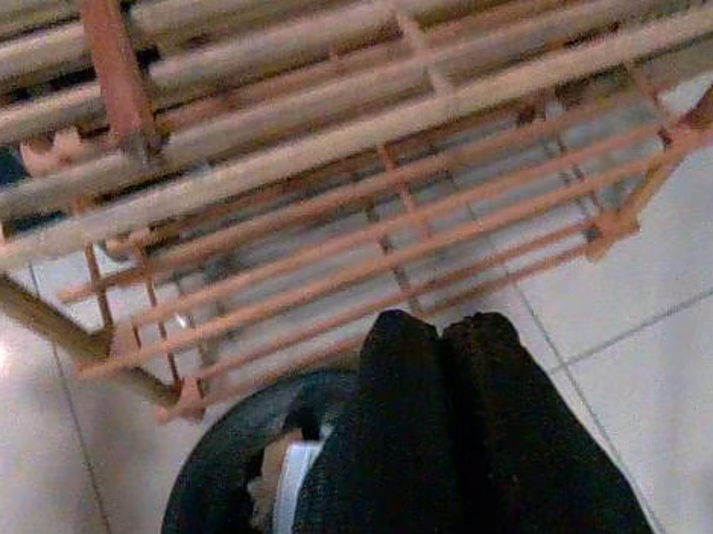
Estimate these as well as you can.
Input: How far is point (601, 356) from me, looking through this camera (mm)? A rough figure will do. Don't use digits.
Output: seven hundred sixteen millimetres
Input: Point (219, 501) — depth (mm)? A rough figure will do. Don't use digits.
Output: five hundred thirty-six millimetres
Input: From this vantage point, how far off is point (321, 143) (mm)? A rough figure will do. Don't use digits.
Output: two hundred ninety-seven millimetres
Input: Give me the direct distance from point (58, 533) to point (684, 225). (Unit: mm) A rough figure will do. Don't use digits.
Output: eight hundred twenty-two millimetres
